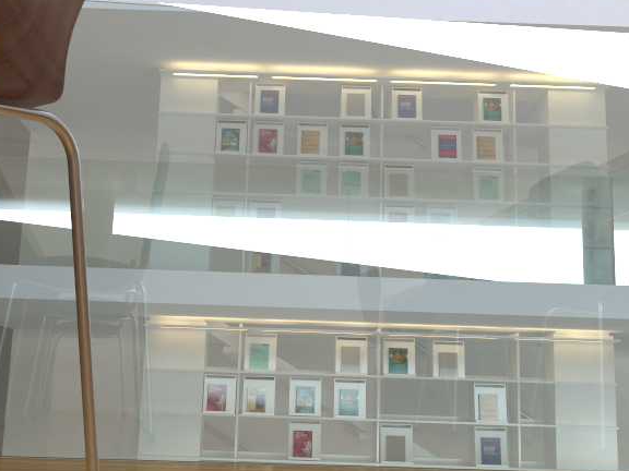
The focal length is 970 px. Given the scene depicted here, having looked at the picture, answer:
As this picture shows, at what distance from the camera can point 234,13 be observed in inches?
65.5

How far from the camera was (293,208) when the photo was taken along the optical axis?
1.62 metres

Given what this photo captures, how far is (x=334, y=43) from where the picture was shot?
5.50 feet

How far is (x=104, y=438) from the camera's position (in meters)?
1.52

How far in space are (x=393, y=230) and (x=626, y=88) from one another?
19.6 inches

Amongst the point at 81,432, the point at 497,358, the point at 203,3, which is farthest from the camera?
the point at 203,3

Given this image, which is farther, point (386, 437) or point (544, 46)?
point (544, 46)

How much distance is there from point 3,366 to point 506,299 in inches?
32.5

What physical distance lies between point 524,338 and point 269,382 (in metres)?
0.43

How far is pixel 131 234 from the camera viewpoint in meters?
1.58

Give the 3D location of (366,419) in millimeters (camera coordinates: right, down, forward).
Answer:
(83, 296, 1578)

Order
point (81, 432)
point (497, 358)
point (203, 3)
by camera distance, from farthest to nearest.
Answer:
point (203, 3)
point (497, 358)
point (81, 432)

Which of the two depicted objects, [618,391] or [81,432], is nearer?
[81,432]

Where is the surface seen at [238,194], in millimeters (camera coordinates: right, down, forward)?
(-127, -69, 1613)

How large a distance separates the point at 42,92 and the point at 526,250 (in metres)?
1.00

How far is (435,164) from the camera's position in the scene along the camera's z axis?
1662mm

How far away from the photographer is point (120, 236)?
1.58 m

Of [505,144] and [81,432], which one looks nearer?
[81,432]

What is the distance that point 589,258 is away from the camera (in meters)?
1.67

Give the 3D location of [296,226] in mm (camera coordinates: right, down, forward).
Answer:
(-30, -16, 1616)

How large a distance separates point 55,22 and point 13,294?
811 millimetres

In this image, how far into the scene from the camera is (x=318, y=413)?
1571 millimetres

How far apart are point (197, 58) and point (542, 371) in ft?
2.57
